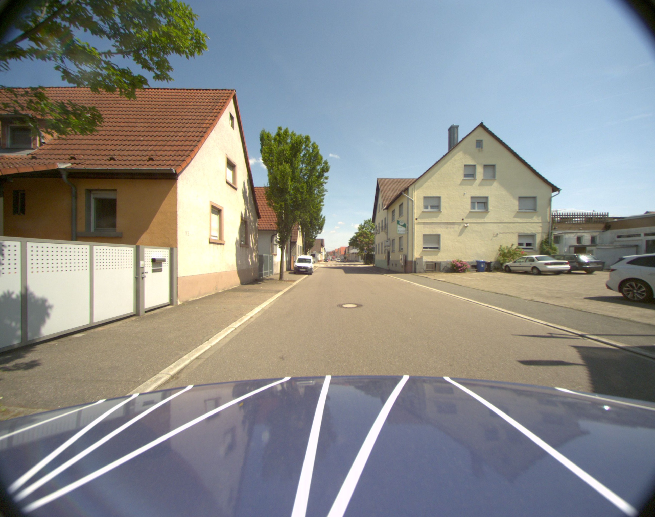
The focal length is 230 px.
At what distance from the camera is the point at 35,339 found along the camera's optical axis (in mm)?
3755

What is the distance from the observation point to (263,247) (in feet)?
68.5

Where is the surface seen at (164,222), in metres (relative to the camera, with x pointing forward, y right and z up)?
(6.96, -4.96, 1.18)

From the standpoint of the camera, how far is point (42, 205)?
6.93 metres

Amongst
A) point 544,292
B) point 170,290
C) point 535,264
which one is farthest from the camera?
point 535,264

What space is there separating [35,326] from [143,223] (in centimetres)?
397

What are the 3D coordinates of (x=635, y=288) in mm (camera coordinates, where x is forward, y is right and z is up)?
(7624, 10181, -914)

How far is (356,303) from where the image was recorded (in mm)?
8033

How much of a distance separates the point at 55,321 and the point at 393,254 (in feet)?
86.9

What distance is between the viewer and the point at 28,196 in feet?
22.7

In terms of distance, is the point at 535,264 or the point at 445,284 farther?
the point at 535,264

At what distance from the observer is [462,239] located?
21.4m

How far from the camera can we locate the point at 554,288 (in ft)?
36.7

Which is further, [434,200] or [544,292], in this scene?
[434,200]

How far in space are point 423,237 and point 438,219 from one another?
2.11 m

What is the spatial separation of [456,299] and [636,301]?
5064 mm

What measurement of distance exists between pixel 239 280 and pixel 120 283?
265 inches

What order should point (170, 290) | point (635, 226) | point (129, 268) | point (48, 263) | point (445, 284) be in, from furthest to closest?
1. point (635, 226)
2. point (445, 284)
3. point (170, 290)
4. point (129, 268)
5. point (48, 263)

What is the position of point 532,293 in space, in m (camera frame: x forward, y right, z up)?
(10.24, 9.06, -1.44)

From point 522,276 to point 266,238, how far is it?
792 inches

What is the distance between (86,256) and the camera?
453cm

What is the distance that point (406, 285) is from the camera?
1340cm

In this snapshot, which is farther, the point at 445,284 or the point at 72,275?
the point at 445,284
